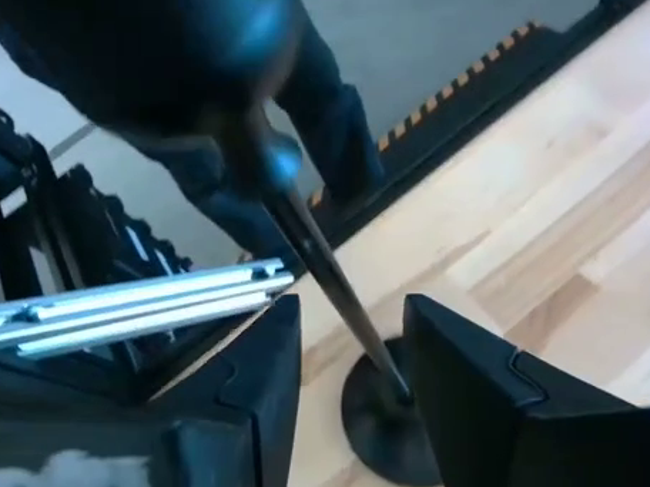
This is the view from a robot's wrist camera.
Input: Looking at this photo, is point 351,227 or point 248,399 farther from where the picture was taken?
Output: point 351,227
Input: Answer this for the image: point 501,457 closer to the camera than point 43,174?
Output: yes
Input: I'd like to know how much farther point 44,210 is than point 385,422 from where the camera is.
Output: 15.7 cm
